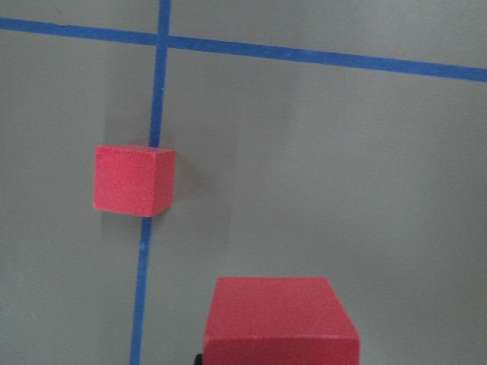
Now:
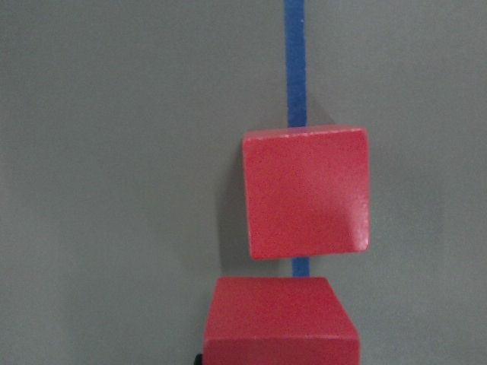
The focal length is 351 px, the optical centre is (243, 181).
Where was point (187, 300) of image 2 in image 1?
[102, 231]
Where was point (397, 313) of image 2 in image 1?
[227, 269]
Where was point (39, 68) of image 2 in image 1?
[48, 73]
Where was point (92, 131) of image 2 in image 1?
[69, 115]
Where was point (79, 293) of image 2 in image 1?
[39, 211]
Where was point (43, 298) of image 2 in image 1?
[18, 209]
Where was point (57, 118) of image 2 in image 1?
[51, 103]
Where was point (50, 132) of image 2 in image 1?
[45, 110]
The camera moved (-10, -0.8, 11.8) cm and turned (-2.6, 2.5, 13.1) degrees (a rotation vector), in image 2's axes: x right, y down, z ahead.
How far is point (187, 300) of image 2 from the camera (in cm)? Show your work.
Match in image 1: (102, 231)
Lens distortion: small
Corrected for the turn = (102, 231) rotated by (2.6, -2.5, -13.1) degrees = (99, 248)
Shift in x = 99 - 187 = -88 px
Pixels from centre = 99 - 243 = -144 px
Depth = (focal length * move right - pixels from centre * move ahead) / shift = (351 * (-10) - (-144) * 11.8) / (-88) = (-3510 - (-1699.2)) / (-88) = -1810.8 / (-88) = 20.6 cm
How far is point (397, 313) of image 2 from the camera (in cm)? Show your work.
Match in image 1: (227, 269)
Lens distortion: small
Corrected for the turn = (227, 269) rotated by (2.6, -2.5, -13.1) degrees = (230, 256)
Shift in x = 230 - 397 = -167 px
Pixels from centre = 230 - 243 = -13 px
Depth = (focal length * move right - pixels from centre * move ahead) / shift = (351 * (-10) - (-13) * 11.8) / (-167) = (-3510 - (-153.4)) / (-167) = -3356.6 / (-167) = 20.1 cm
